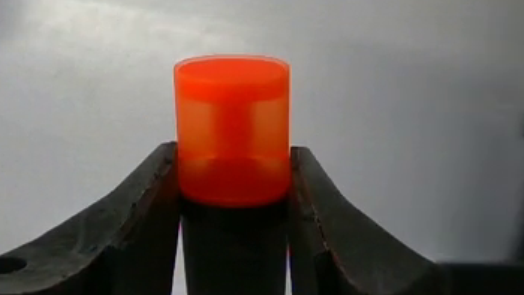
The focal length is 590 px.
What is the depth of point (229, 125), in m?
0.13
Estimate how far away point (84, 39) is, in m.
0.34
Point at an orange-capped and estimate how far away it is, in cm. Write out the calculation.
Location: (232, 99)
Endpoints: (232, 56), (232, 207)
Size in the image = 207 - 56 = 151 px
Real size ≈ 3.5 cm
Depth = focal length · real size / size in the image = 590 · 3.5 / 151 = 13.7 cm
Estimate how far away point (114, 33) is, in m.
0.33
